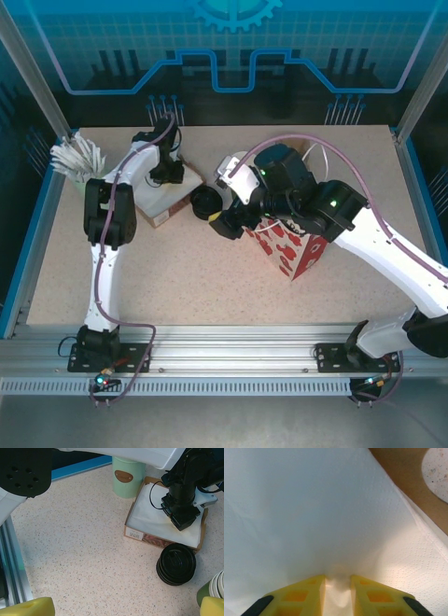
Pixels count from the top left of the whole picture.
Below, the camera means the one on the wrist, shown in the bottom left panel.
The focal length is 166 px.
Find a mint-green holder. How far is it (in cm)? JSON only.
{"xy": [126, 477], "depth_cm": 49.1}
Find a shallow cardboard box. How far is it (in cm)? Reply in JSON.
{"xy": [134, 532], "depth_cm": 45.8}
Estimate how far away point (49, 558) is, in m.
0.450
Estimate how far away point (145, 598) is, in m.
0.412
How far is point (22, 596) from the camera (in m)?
0.400
